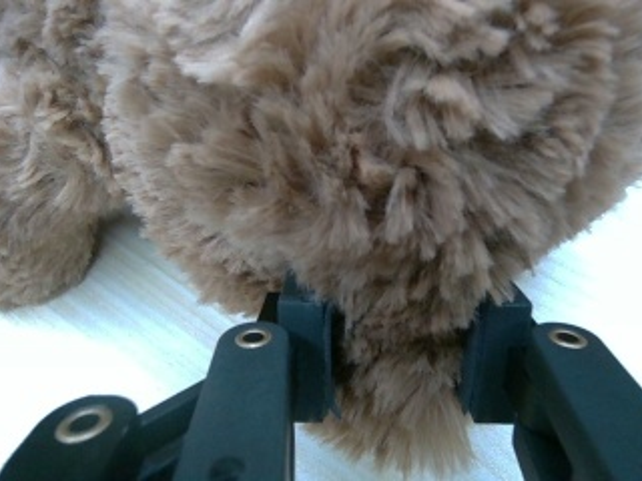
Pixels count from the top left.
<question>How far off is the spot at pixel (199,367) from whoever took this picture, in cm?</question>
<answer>Roughly 14.8 centimetres.</answer>
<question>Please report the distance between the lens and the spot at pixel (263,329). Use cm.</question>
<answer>Roughly 7.4 centimetres.</answer>
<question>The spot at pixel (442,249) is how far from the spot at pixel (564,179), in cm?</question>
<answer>Roughly 2.1 centimetres.</answer>
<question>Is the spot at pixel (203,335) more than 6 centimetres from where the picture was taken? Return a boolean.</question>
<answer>True</answer>
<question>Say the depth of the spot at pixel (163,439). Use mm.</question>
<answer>Roughly 62 millimetres.</answer>
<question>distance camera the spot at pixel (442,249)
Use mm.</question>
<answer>Roughly 68 millimetres.</answer>
